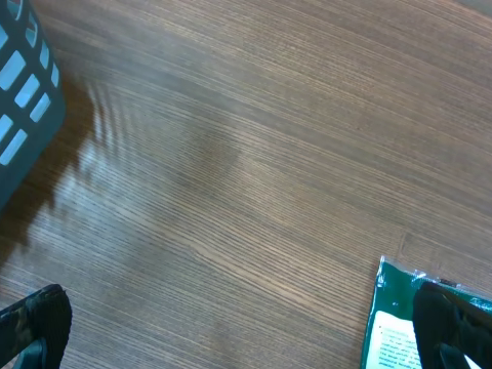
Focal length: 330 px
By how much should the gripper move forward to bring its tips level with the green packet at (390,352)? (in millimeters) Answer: 104
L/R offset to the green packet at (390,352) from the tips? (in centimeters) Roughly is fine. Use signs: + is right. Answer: 11
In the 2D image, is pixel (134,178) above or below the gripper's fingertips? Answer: above
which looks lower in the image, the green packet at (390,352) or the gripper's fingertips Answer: the green packet at (390,352)
